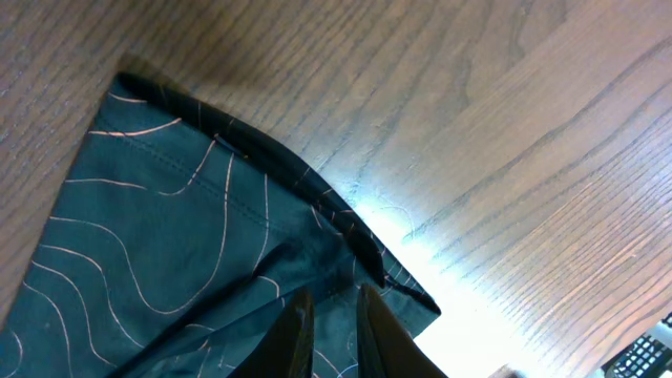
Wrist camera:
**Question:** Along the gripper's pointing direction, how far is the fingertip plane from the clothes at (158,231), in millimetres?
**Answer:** Roughly 63mm ahead of the tips.

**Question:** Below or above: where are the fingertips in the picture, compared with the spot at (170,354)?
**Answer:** In the picture, the fingertips are above the spot at (170,354).

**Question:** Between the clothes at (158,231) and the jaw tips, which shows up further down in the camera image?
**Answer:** In the camera image, the jaw tips appear further down.

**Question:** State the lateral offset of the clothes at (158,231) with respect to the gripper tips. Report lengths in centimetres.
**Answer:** Roughly 8.2cm left.

